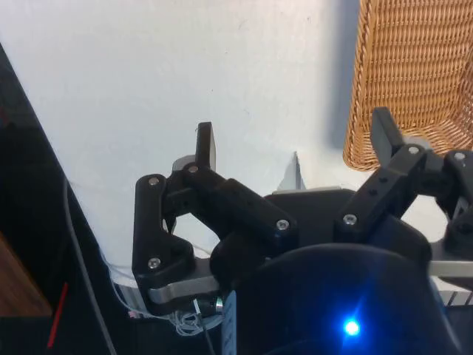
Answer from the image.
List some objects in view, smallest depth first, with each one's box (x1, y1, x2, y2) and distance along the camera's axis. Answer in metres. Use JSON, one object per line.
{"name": "brown wicker basket", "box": [344, 0, 473, 170], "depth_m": 0.577}
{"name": "brown wooden board", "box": [0, 233, 52, 317], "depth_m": 1.184}
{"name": "red stick", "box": [47, 283, 68, 349], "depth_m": 1.313}

